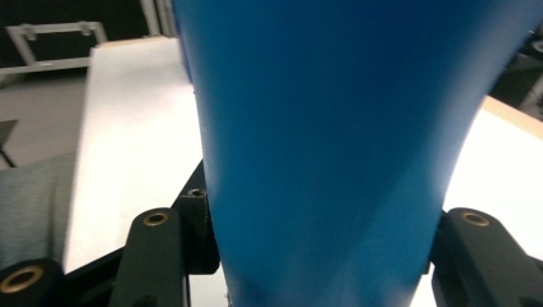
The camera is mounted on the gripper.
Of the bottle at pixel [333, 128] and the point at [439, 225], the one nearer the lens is the bottle at pixel [333, 128].
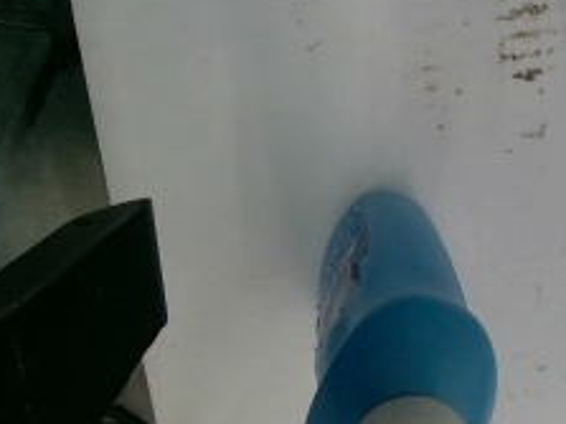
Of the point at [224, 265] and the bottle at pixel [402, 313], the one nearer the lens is the bottle at pixel [402, 313].
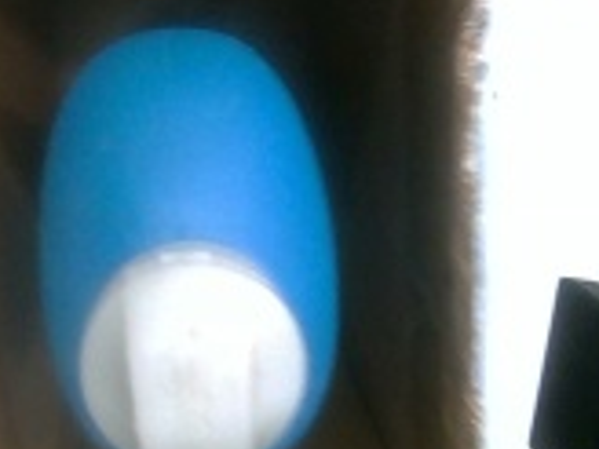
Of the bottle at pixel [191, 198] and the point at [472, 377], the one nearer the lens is the bottle at pixel [191, 198].
